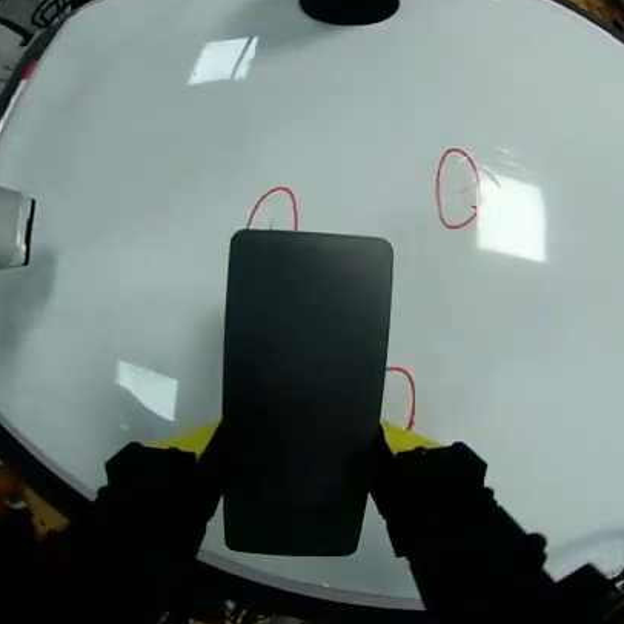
How wide is the eraser from the gripper's point of view? 4.6 cm.
How far off is the eraser from whoever took this picture? 9.0 cm.
